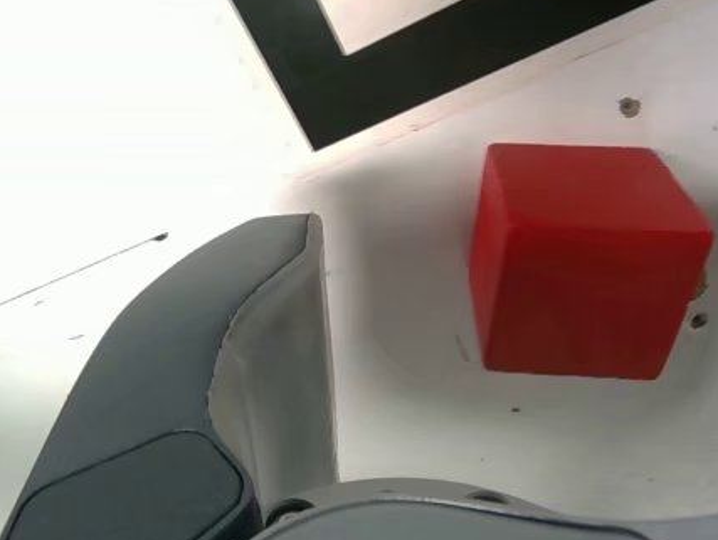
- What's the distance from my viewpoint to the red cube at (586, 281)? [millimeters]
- around 137 mm
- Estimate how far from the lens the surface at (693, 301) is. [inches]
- around 7.4 in
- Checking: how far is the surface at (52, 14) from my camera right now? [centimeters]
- around 15.2 cm
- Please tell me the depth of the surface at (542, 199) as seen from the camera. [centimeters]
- around 14.1 cm
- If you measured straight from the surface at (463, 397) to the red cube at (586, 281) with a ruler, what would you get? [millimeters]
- around 87 mm
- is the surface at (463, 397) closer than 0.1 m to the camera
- no
